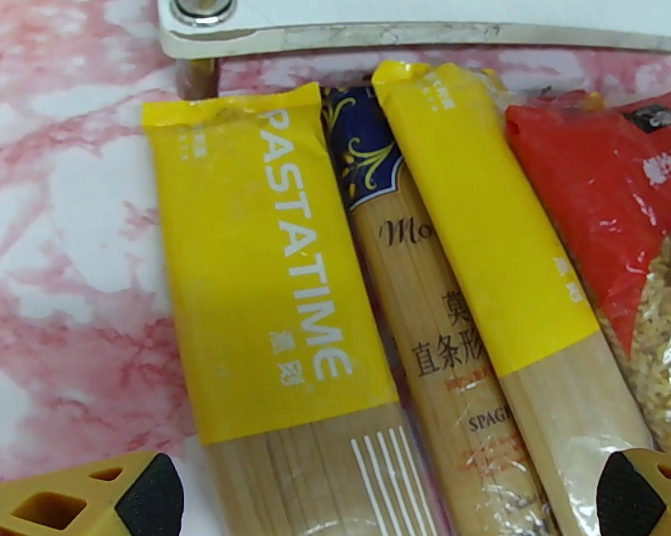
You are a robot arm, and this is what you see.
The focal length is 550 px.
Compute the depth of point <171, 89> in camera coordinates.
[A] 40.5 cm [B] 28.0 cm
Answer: [B]
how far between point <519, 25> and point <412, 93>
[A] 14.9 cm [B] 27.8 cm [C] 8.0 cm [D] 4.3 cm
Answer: [C]
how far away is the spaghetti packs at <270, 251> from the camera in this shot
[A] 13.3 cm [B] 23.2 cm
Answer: [B]
